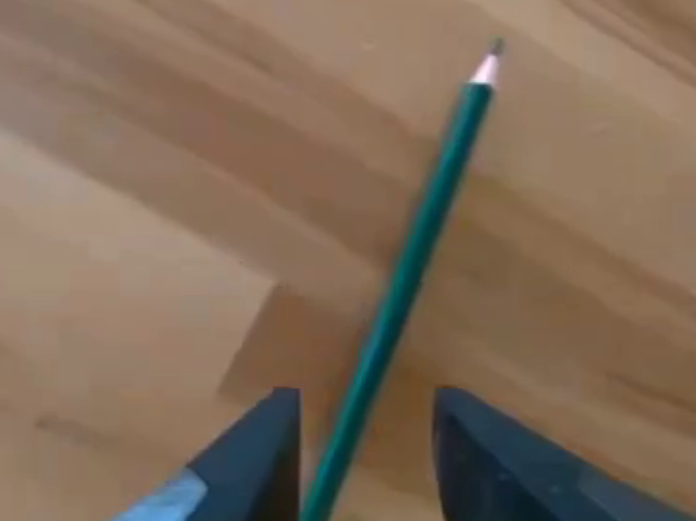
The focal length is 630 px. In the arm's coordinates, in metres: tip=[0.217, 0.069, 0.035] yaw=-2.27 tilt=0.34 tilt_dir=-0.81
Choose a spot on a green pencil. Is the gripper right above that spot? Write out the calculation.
Green pencil: pixel (404, 287)
Where the gripper would land: (349, 372)
Error right in the image ≈ 0.014 m
Error up in the image ≈ 0.022 m
Image right, in the arm's axes = (cos(yaw), sin(yaw)) = (cos(-2.27), sin(-2.27)) = (-0.644, -0.765)
Image up, in the arm's axes = (-sin(yaw), cos(yaw)) = (0.765, -0.644)
Move = error right × image right + error up × image up = 0.014 × (-0.644, -0.765) + 0.022 × (0.765, -0.644) = (0.008, -0.025) m
Goal = tip + move = (0.217, 0.069) + (0.008, -0.025) = (0.225, 0.044) m
Distance to move = √(0.008² + (-0.025)²) = 0.026 m
Lined up (within 0.02 m)? 0.026 ≥ 0.02, so no
